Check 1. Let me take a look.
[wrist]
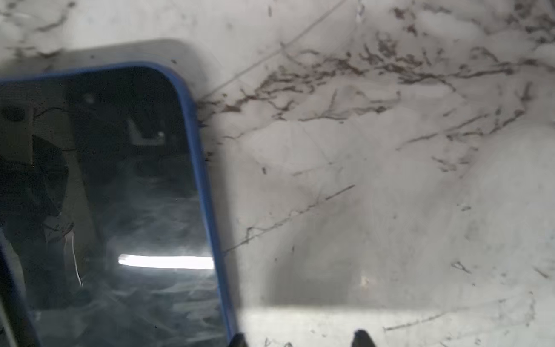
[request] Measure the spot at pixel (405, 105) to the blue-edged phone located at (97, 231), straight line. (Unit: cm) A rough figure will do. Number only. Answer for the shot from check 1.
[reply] 11
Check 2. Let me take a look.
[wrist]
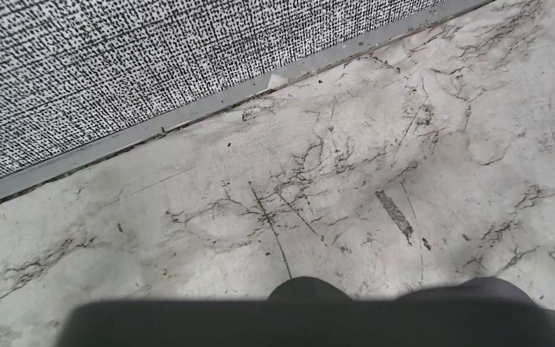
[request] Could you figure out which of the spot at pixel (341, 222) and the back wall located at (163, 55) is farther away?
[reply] back wall located at (163, 55)
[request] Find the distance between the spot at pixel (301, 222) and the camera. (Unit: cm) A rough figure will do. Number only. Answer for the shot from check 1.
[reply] 10
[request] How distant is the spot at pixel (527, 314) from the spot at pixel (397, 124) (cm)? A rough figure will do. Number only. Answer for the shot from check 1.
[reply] 9
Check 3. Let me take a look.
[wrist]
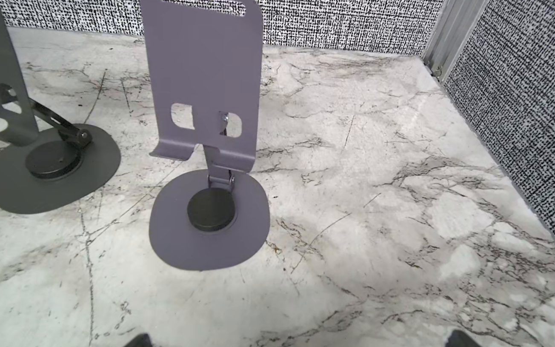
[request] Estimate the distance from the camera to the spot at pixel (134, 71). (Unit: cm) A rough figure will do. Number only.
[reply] 32
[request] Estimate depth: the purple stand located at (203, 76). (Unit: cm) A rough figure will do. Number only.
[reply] 15
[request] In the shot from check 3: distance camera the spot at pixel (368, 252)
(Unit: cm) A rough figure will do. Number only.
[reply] 20
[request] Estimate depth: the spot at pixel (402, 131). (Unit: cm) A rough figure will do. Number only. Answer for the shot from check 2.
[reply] 25
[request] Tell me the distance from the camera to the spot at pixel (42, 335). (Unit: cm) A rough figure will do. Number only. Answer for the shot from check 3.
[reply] 15
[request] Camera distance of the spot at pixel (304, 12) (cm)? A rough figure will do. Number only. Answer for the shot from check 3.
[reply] 41
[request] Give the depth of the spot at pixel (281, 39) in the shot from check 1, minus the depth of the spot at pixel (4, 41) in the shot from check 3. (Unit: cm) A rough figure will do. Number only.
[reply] -6
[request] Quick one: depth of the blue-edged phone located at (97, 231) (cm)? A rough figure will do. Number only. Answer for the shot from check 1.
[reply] 10
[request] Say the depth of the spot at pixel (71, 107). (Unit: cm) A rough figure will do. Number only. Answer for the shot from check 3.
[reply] 27
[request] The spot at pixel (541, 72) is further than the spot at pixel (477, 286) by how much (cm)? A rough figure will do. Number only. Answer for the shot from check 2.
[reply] 6
